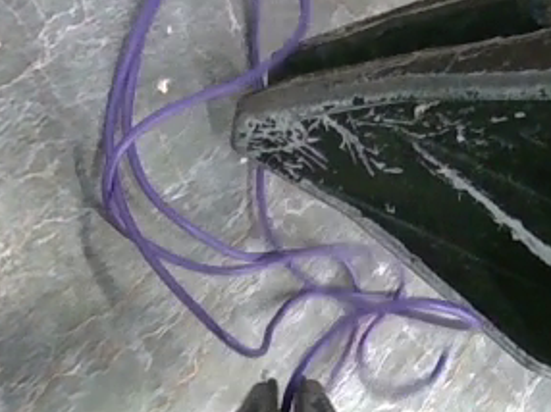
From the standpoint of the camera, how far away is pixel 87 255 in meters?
0.146

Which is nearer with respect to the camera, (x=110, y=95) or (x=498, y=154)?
(x=498, y=154)

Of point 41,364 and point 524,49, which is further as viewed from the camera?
point 41,364

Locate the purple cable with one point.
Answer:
(247, 264)

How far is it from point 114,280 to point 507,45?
3.32 inches

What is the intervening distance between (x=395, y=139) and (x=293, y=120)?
0.064 feet

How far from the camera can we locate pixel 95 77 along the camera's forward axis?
0.477ft

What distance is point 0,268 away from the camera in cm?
13.4

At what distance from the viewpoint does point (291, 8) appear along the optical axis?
17.8 centimetres

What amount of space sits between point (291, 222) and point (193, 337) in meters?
0.038

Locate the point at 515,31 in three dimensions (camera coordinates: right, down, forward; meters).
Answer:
(0.041, -0.029, 0.133)

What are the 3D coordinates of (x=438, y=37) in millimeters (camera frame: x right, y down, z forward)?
(29, -30, 140)

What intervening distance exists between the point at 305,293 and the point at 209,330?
0.030 meters

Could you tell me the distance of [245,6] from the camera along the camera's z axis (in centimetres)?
16.9

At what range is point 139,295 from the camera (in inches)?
6.07

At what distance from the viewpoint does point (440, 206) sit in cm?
14.3

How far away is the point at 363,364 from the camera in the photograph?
0.669 ft

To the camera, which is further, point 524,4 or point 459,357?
point 459,357
